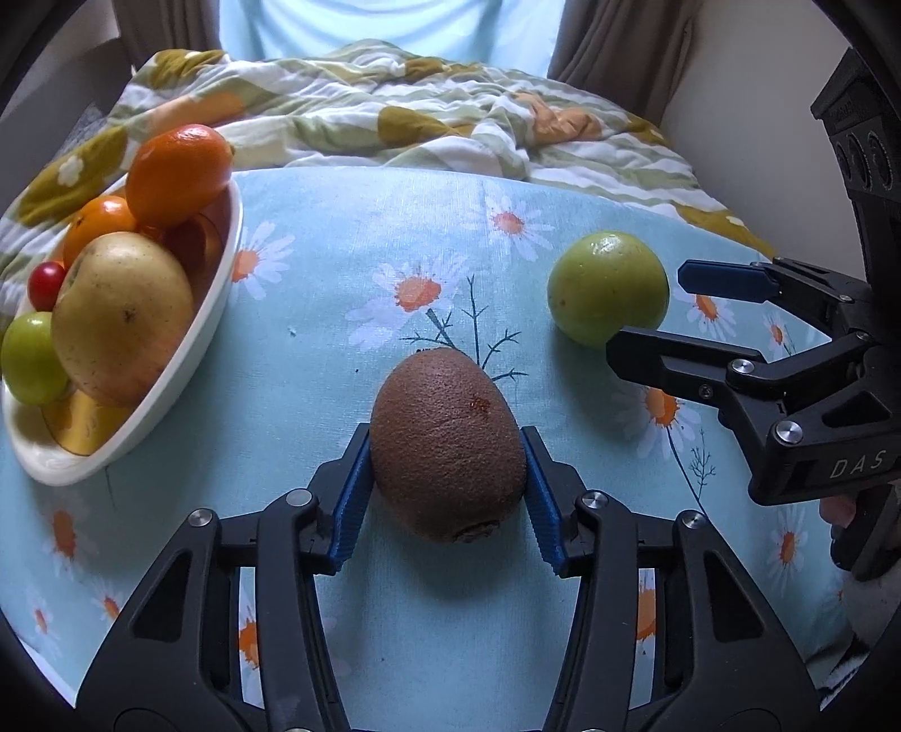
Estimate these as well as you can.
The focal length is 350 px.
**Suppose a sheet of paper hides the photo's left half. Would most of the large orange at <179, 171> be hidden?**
yes

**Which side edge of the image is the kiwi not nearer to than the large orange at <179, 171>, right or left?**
left

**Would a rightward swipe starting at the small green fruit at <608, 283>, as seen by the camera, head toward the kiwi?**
no

